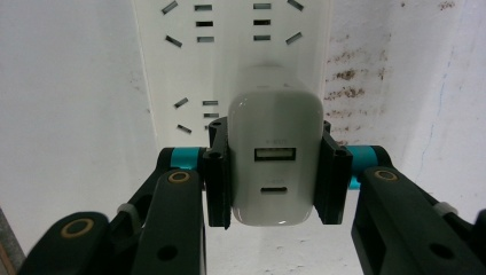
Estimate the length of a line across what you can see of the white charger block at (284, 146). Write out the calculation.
Actual size: about 3.2 cm
Opposite edges: (229, 146), (319, 146)
Size in pixels = 319 - 229 = 90 px
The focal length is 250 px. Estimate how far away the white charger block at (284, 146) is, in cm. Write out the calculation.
Depth = focal length * actual size / size in pixels = 250 * 3.2 / 90 = 8.9 cm
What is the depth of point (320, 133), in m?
0.088
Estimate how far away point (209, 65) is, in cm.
11.5
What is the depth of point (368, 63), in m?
0.143
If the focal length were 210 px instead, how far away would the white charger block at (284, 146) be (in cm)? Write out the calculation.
Depth = focal length * actual size / size in pixels = 210 * 3.2 / 90 = 7.5 cm
